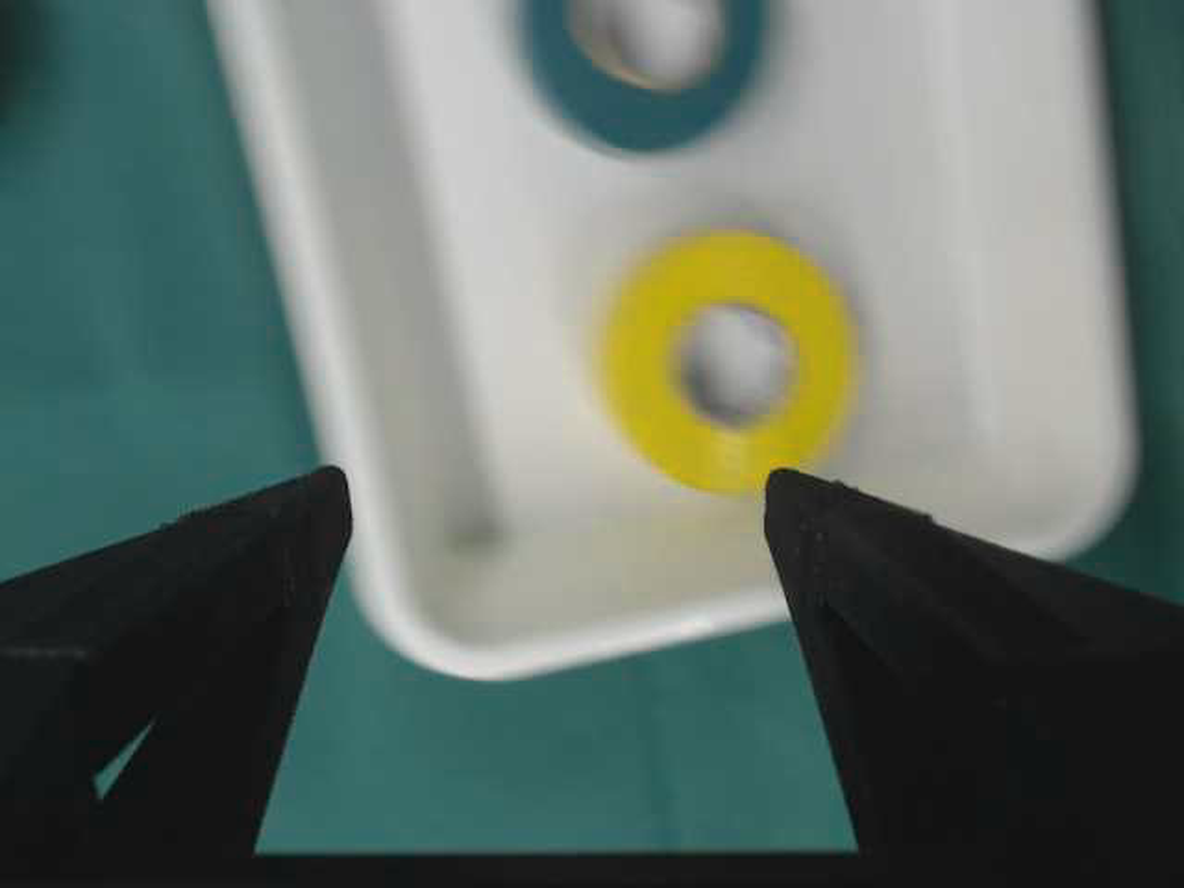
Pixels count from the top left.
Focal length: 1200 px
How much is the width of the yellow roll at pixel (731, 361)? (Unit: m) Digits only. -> 0.075
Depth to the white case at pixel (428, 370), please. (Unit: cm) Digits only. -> 33.9
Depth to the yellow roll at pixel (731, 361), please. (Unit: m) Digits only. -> 0.349
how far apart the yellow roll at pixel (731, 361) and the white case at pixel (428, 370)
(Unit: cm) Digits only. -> 8.7
